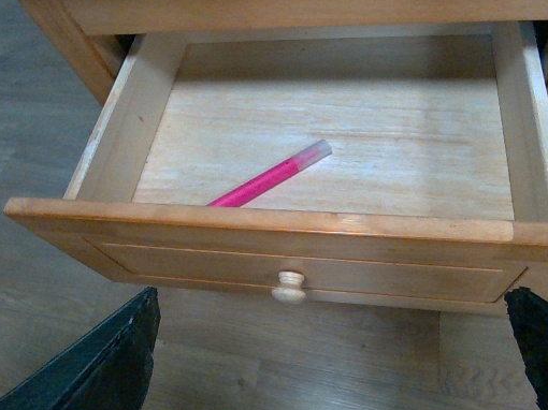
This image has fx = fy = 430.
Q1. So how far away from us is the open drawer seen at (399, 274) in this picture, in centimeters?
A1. Approximately 27.4 centimeters.

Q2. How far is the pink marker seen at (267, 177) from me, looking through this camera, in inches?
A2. 14.8 inches from the camera.

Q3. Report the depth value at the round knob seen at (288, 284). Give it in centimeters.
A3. Its depth is about 29.6 centimeters.

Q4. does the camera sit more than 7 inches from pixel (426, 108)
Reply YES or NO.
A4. YES

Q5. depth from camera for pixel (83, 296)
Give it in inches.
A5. Estimated at 27.9 inches.

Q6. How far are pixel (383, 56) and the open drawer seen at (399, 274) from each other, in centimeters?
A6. Straight line: 25.4 centimeters.

